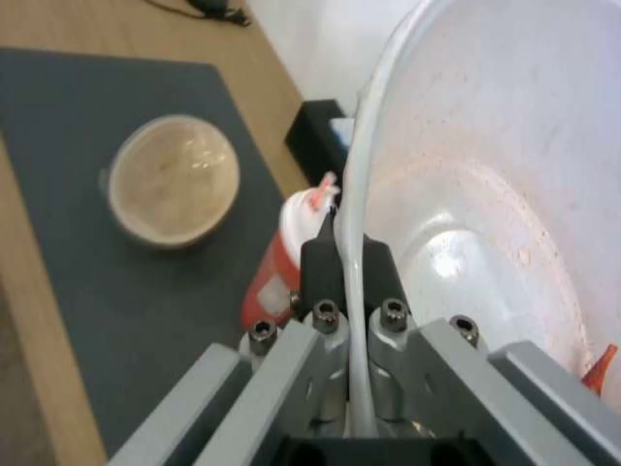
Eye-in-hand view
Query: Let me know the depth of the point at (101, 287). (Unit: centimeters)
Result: About 43.7cm.
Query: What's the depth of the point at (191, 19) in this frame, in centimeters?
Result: Approximately 77.9cm.
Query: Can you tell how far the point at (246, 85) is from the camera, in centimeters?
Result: 78.5cm.
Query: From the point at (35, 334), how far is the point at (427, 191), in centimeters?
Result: roughly 45.2cm
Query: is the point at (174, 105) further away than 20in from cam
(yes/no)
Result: yes
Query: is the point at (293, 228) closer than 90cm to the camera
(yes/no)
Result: yes
